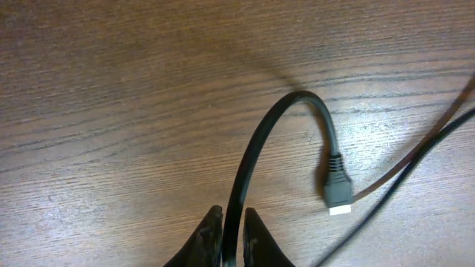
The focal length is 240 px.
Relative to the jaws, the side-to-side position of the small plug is 7.9 cm right.
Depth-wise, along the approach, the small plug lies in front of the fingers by 7.8 cm.
